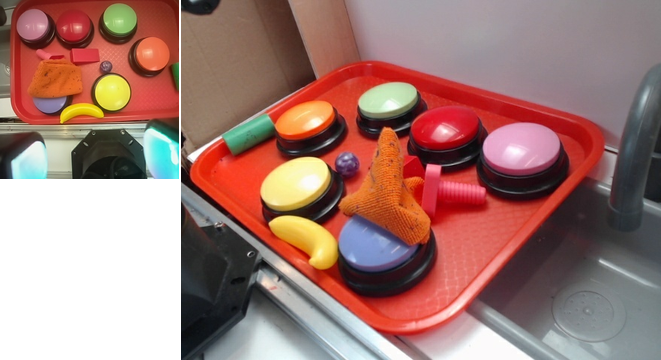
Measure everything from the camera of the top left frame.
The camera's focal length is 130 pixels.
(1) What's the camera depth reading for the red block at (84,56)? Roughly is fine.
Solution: 28 cm
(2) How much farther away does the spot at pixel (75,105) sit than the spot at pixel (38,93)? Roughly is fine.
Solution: 5 cm
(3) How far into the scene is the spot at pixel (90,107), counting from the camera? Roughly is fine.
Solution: 28 cm
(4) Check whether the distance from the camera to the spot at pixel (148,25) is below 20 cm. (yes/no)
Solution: No
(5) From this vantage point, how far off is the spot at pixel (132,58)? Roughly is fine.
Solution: 27 cm
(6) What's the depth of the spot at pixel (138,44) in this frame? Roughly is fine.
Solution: 26 cm
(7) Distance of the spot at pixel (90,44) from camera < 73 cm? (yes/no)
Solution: Yes
